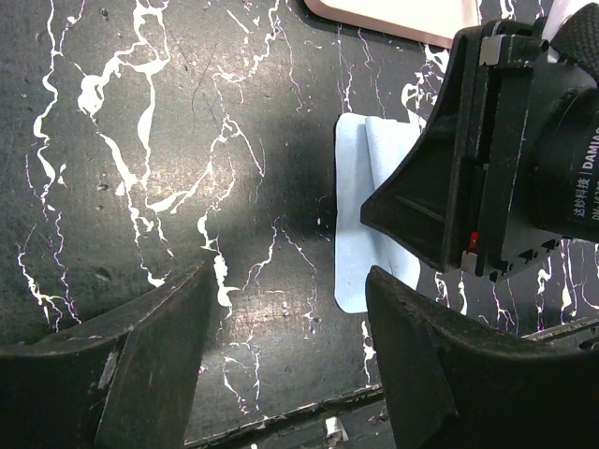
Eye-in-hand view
Given 4 inches, is point 279,119 nearer the camera than that? Return a boolean. Answer: False
Is point 60,272 or the cloth at 356,252 the nearer one? Answer: Point 60,272.
what depth is point 346,136 at
Give it in inches. Answer: Approx. 9.8 inches.
Is point 398,382 more remote from the camera than point 245,66? Return a boolean. Answer: False
From where the camera stands, is point 445,419 or point 358,332 closer? Answer: Point 445,419.
